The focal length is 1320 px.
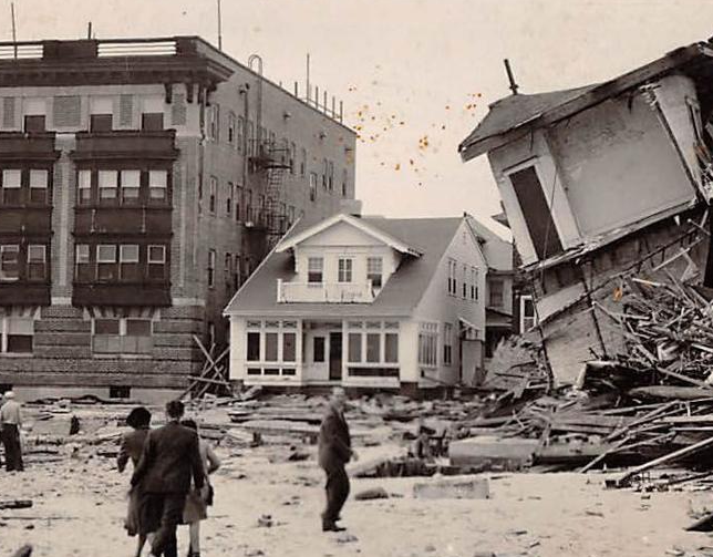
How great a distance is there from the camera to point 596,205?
16.1 m

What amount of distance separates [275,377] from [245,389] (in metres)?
0.30

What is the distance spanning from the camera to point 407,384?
42.0 feet

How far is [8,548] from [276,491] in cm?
270

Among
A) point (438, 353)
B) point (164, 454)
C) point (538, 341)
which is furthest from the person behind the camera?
point (538, 341)

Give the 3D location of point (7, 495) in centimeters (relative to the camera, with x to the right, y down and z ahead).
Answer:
(-311, 193, 1174)

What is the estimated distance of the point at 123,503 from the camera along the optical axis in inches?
471

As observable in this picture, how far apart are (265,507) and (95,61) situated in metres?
4.41

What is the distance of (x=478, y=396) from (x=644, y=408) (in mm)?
6093

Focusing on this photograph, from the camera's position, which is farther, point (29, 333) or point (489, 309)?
point (489, 309)

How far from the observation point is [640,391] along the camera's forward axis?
18.8m

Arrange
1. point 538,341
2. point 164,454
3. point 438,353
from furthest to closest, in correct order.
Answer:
point 538,341, point 438,353, point 164,454

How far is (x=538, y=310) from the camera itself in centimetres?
1588

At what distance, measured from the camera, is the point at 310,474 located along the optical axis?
12.6m

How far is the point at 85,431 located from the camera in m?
11.6

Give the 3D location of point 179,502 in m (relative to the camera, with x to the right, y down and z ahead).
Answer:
(-1.49, 1.89, 11.16)

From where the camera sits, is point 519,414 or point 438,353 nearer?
point 438,353

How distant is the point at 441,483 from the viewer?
1414 centimetres

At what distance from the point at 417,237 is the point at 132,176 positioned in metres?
2.96

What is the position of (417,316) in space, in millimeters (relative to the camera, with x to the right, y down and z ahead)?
(588, 360, 12669)

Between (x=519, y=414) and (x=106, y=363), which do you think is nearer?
(x=106, y=363)

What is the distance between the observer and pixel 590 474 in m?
17.2

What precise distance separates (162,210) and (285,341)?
1697 mm
